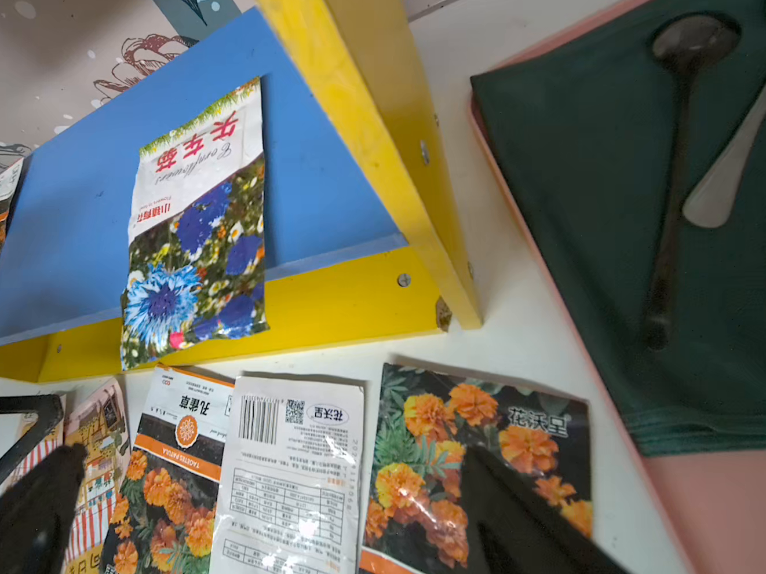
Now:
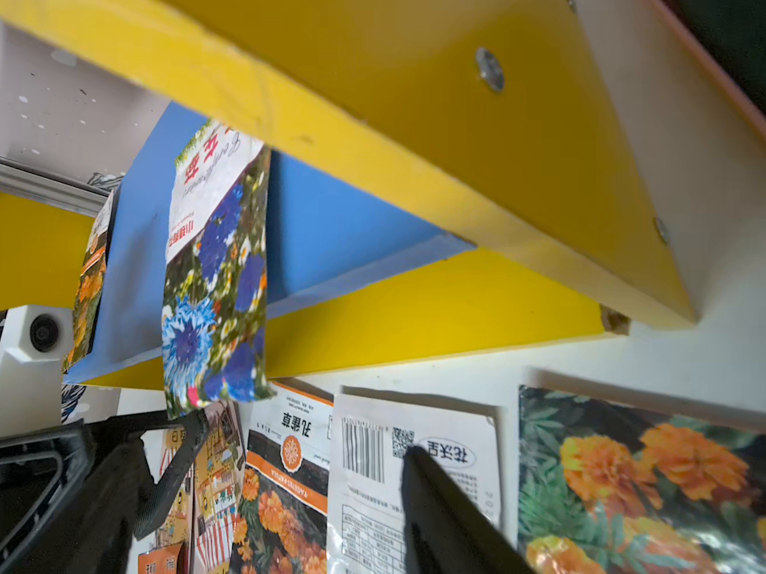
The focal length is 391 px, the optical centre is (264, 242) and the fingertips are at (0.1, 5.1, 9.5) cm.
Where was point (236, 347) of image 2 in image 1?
[231, 298]
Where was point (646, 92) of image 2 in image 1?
[469, 188]
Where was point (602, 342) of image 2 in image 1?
[434, 336]
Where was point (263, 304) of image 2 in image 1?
[261, 268]
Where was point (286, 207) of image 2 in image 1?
[276, 204]
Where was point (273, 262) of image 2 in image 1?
[269, 240]
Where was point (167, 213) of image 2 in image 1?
[128, 193]
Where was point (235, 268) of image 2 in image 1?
[224, 244]
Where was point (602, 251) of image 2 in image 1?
[456, 267]
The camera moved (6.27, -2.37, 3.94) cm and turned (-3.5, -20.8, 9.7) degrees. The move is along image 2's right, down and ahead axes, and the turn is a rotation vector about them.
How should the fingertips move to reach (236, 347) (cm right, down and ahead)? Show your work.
Match in image 1: (231, 298)
Lens distortion: small
Without the rotation = (231, 298) rotated by (3.5, 20.8, -9.7) degrees = (383, 268)
Disparity in x = 383 - 236 = 147 px
Pixels from centre = 383 - 264 = 119 px
Depth = (focal length * move right - pixels from centre * move ahead) / disparity = (391 * 6.27 - 119 * 3.94) / 147 = (2451.57 - 468.86) / 147 = 1982.71 / 147 = 13.5 cm
Right of the camera ~ -1.0 cm
Down from the camera ~ 3.4 cm
Offset = (right, down, depth) - fingertips = (-1.0, 3.4, 13.5) - (0.1, 5.1, 9.5) = (-1.1, -1.7, 4.0) cm
Between the fingers? no
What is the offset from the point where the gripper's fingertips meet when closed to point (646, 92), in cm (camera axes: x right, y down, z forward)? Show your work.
Match in image 1: (469, 188)
Lens distortion: small
Without the rotation = (469, 188) rotated by (3.5, 20.8, -9.7) degrees = (689, 80)
Disparity in x = 689 - 646 = 43 px
Pixels from centre = 689 - 264 = 425 px
Depth = (focal length * move right - pixels from centre * move ahead) / disparity = (391 * 6.27 - 425 * 3.94) / 43 = (2451.57 - 1674.5) / 43 = 777.07 / 43 = 18.1 cm
Right of the camera ~ 17.7 cm
Down from the camera ~ -6.5 cm
Offset = (right, down, depth) - fingertips = (17.7, -6.5, 18.1) - (0.1, 5.1, 9.5) = (17.6, -11.6, 8.6) cm
Between the fingers? no
